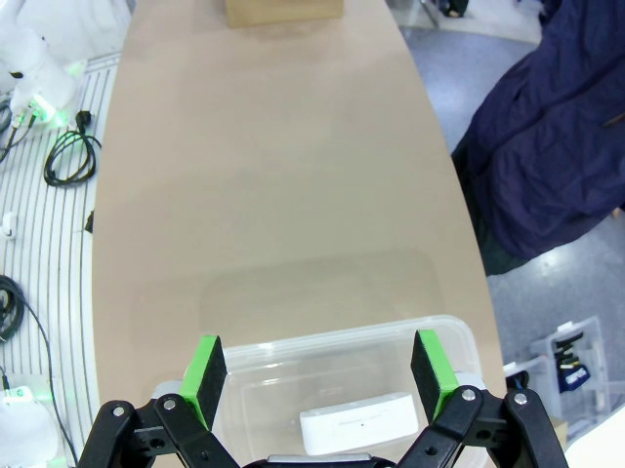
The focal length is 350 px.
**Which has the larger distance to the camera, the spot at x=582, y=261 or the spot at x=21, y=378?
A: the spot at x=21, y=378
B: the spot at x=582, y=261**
B: the spot at x=582, y=261

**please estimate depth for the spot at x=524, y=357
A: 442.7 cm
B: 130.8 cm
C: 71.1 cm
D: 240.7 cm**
B: 130.8 cm

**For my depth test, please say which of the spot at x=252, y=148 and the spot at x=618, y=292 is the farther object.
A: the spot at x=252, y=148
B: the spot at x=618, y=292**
B: the spot at x=618, y=292

